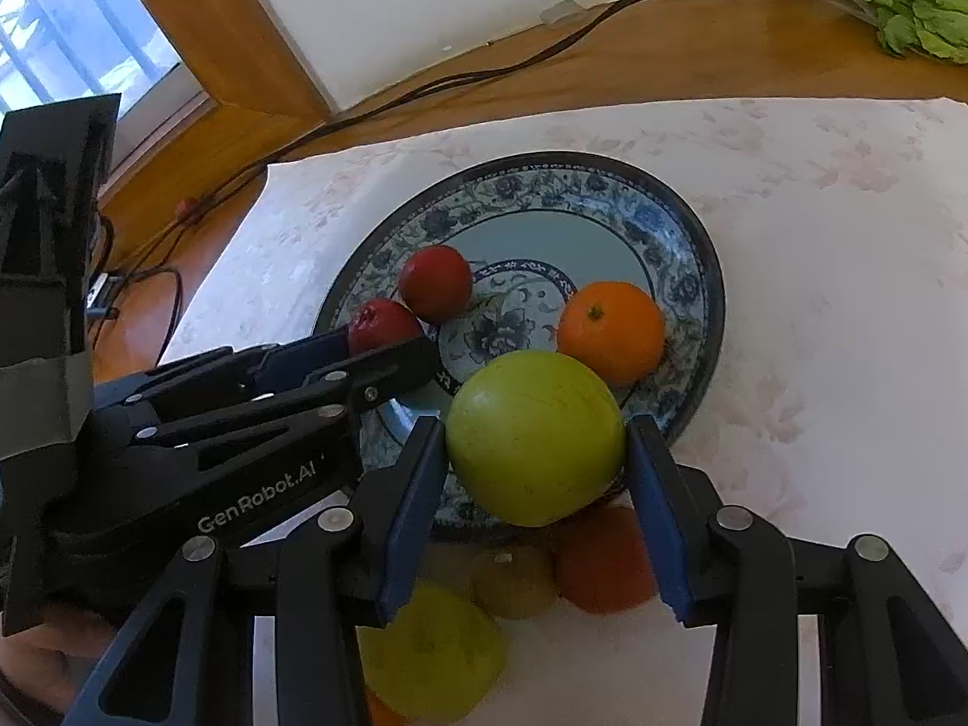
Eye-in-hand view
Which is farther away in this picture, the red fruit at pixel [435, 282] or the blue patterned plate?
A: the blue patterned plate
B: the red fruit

A

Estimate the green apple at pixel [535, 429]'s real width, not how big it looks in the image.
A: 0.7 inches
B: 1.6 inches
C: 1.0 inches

B

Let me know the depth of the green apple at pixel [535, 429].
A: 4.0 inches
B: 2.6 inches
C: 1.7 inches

A

